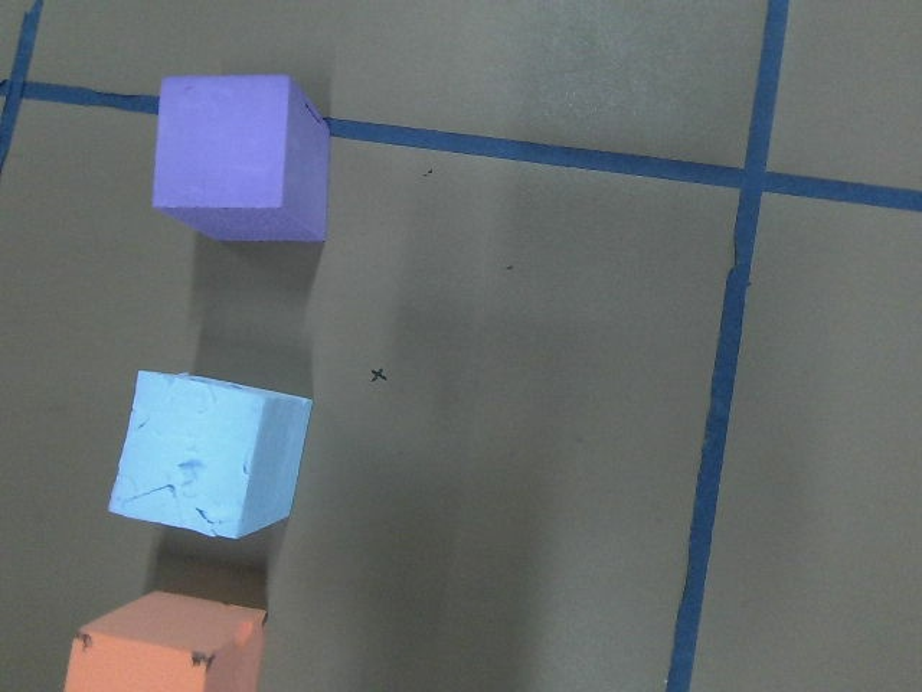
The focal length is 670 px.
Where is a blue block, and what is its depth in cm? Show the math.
Position in the image: (209, 464)
Edge pixels: (126, 439), (296, 474)
Span in the image = sqrt((296 - 126)**2 + (474 - 439)**2) = 174 px
Actual span ~ 7.9 cm
Depth = focal length * actual span / span in the image = 670 * 7.9 / 174 = 30.4 cm
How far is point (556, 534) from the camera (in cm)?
32.0
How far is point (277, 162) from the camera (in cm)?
28.8
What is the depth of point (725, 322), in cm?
32.1
